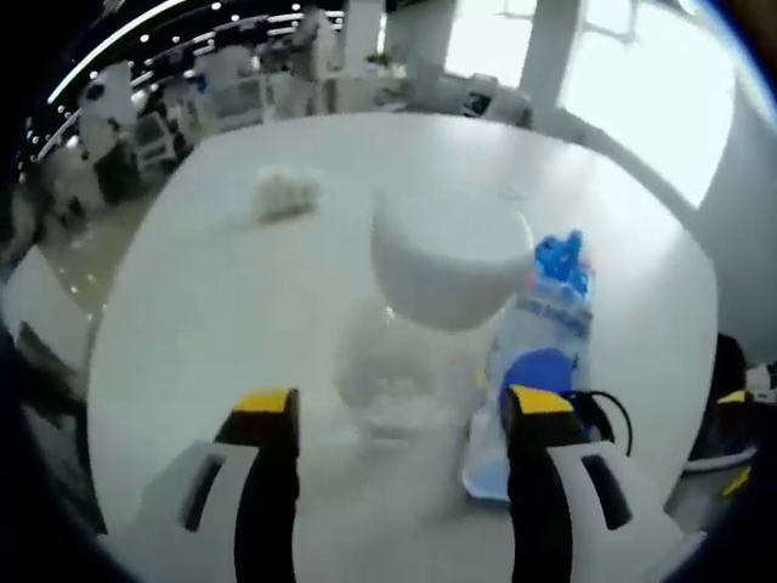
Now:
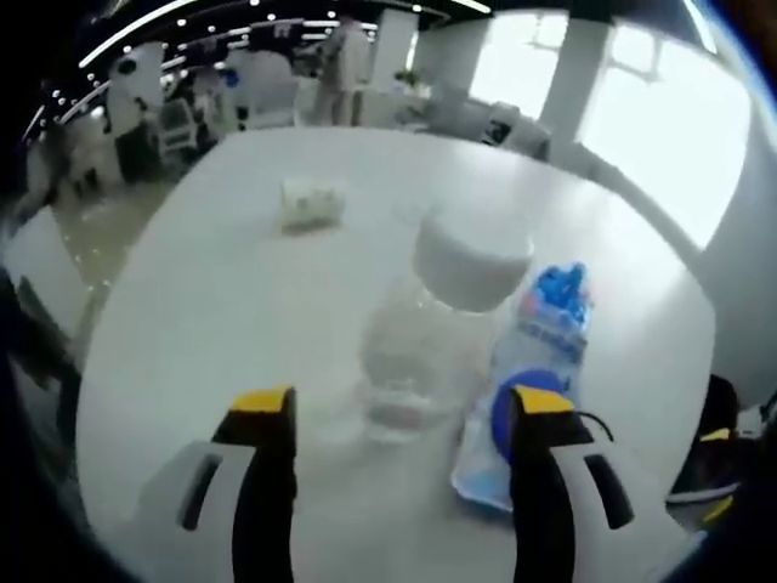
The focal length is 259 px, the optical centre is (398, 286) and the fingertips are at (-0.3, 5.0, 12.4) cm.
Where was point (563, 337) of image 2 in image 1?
[567, 311]
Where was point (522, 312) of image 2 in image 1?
[521, 289]
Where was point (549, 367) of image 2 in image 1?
[554, 344]
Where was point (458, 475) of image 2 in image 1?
[468, 472]
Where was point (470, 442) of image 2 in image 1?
[478, 436]
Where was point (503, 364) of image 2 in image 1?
[506, 348]
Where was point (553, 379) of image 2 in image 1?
[559, 357]
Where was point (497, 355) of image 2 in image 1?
[499, 337]
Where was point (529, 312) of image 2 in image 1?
[529, 288]
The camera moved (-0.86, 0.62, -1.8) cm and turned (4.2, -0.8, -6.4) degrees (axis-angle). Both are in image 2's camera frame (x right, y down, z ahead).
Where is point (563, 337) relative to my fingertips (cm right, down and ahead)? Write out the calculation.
Match in image 1: (567, 311)
Lens distortion: too large to triangulate
Estimated depth ≈ 24.4 cm
Right of the camera ≈ 18.6 cm
Down from the camera ≈ 5.7 cm
Offset = (right, down, depth) - fingertips = (18.6, 5.7, 24.4) - (-0.3, 5.0, 12.4) = (18.9, 0.7, 12.0) cm
Between the fingers? no
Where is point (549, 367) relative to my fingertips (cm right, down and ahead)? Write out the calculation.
Match in image 1: (554, 344)
Lens distortion: too large to triangulate
Estimated depth ≈ 22.9 cm
Right of the camera ≈ 15.9 cm
Down from the camera ≈ 8.5 cm
Offset = (right, down, depth) - fingertips = (15.9, 8.5, 22.9) - (-0.3, 5.0, 12.4) = (16.2, 3.5, 10.5) cm
Between the fingers? no
